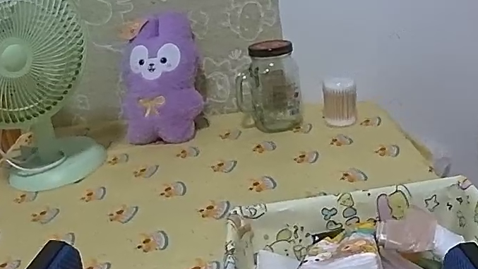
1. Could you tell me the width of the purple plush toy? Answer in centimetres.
Approx. 12.3 centimeters.
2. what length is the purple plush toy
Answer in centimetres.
Approx. 22.5 centimeters.
